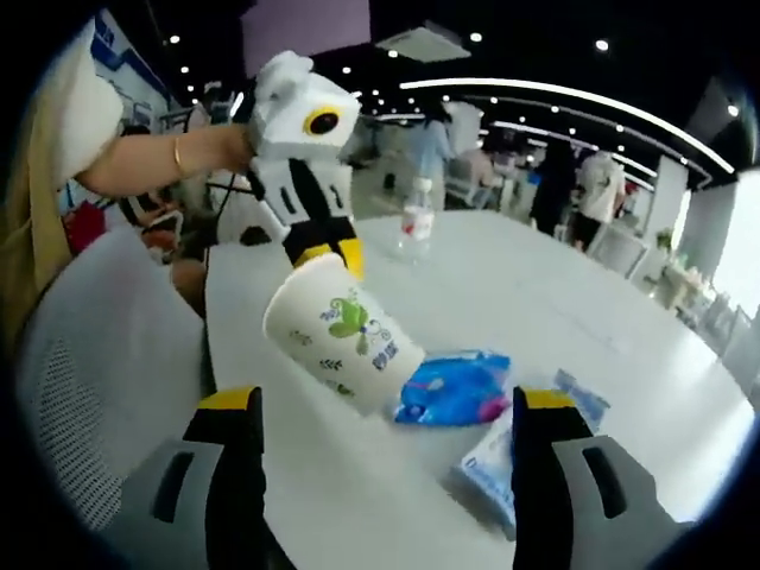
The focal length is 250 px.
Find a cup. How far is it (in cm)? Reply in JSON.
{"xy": [323, 321], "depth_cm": 12.0}
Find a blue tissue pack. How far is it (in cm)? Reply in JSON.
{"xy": [455, 388], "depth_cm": 23.3}
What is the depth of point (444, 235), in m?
0.700
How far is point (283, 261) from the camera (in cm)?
47.2
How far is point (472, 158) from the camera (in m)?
2.516
